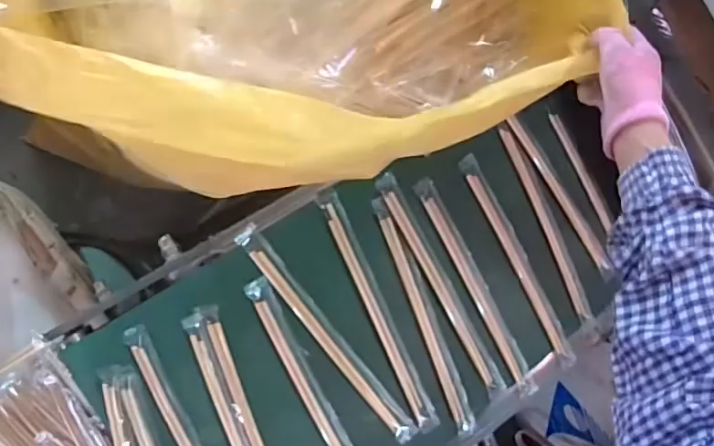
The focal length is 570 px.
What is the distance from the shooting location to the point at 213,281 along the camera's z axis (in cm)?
53.1

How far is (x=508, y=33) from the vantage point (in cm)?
51.5

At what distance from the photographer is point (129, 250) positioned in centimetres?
99.9

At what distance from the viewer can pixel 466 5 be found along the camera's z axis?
46.9 cm

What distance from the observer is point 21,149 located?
1.029 meters

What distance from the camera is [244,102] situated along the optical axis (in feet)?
0.912

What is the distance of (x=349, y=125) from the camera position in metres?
0.326

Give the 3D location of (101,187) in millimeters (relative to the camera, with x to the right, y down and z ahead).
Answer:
(-551, -72, 1130)

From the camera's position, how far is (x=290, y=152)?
0.307 meters

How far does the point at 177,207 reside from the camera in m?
1.191
